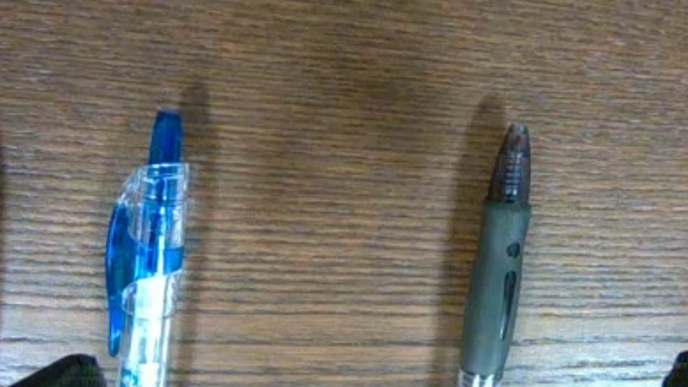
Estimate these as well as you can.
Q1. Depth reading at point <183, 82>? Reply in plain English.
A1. From where the picture was taken, point <183, 82> is about 12 centimetres away.

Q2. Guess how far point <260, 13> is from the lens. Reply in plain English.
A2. In this image, the depth of point <260, 13> is roughly 12 centimetres.

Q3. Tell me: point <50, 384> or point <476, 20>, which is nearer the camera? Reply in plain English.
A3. Point <50, 384> and point <476, 20> differ in depth, and the closer of them is point <50, 384>.

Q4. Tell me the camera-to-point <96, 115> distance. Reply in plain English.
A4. The distance between the lens and point <96, 115> is 13 centimetres.

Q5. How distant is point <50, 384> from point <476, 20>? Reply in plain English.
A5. distance from point <476, 20> to point <50, 384> is roughly 10 centimetres

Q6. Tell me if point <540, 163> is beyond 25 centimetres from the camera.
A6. No.

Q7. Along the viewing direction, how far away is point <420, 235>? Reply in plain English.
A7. From the lens, point <420, 235> is about 13 centimetres away.

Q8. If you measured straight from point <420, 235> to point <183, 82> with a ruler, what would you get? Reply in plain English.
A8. A straight line from point <420, 235> to point <183, 82> would be 6 centimetres long.

